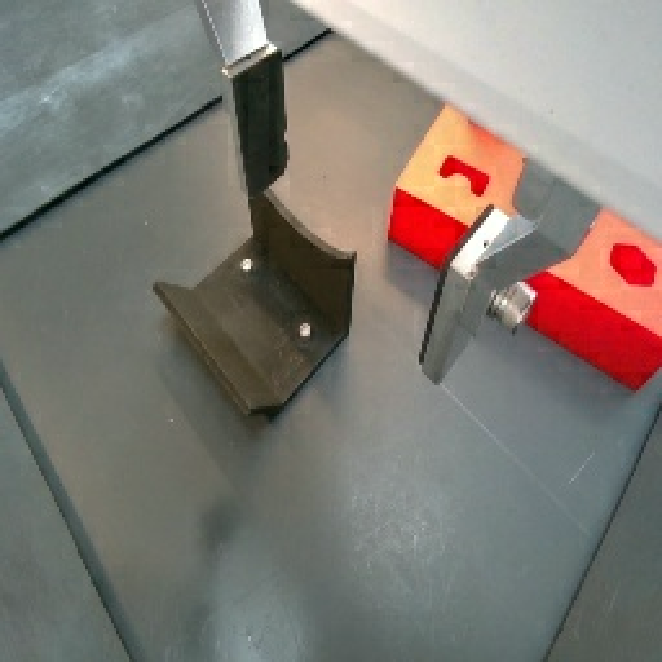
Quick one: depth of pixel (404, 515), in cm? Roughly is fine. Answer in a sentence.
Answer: Pixel (404, 515) is at a depth of 28 cm.
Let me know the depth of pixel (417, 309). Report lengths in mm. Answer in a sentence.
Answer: In this image, the depth of pixel (417, 309) is roughly 356 mm.
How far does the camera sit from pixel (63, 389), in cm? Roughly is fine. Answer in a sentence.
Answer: In this image, the depth of pixel (63, 389) is roughly 32 cm.
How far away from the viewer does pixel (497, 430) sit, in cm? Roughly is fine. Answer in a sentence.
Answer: The depth of pixel (497, 430) is 31 cm.
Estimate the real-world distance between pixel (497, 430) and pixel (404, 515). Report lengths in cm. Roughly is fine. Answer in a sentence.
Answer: Taking depth into account, pixel (497, 430) and pixel (404, 515) are 9 cm apart.
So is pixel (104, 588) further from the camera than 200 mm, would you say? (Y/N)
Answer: Y
